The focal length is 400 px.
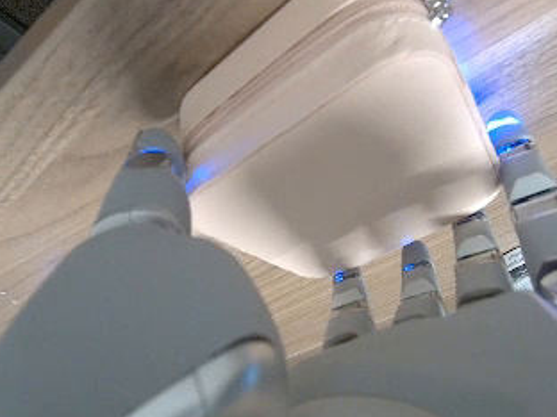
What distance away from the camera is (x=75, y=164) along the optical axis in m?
0.187

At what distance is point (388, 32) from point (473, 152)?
0.044 metres

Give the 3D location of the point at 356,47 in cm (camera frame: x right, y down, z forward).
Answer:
(2.0, -3.7, 10.0)

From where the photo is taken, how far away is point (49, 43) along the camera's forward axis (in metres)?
0.141

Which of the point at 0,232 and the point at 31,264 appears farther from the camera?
the point at 31,264

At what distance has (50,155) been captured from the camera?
181 millimetres

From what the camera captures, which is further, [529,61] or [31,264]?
[31,264]

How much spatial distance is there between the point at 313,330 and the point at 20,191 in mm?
306

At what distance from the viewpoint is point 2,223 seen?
211 mm

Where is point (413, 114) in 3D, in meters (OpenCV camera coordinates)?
(0.037, -0.023, 0.106)

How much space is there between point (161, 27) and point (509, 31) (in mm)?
138

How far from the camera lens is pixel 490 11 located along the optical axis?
15.2 cm

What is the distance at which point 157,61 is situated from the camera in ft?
0.495

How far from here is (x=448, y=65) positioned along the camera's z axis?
9.8 centimetres

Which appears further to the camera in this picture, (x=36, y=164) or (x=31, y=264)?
(x=31, y=264)

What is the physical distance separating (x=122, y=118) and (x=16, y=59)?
0.039 metres

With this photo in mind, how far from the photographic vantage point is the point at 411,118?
0.349 feet
